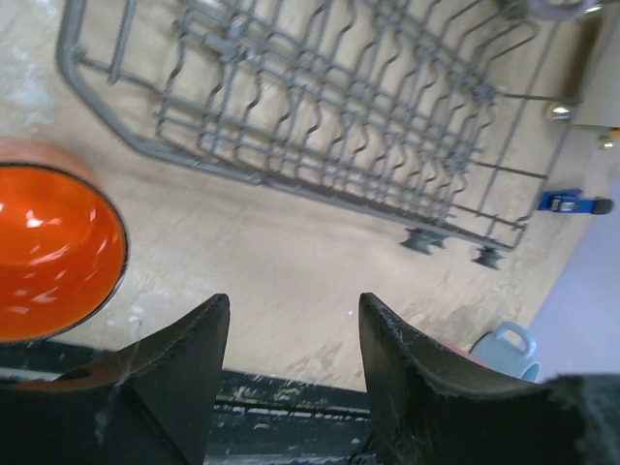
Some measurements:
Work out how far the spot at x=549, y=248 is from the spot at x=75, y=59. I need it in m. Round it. About 0.78 m.
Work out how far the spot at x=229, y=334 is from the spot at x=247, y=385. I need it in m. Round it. About 0.07 m.
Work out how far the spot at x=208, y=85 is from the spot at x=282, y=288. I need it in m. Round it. About 0.19 m.
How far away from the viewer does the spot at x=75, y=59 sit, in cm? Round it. I'd say 14 cm.
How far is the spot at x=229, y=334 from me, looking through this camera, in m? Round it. About 0.36 m from the camera.
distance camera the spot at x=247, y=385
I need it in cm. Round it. I'd say 39 cm.
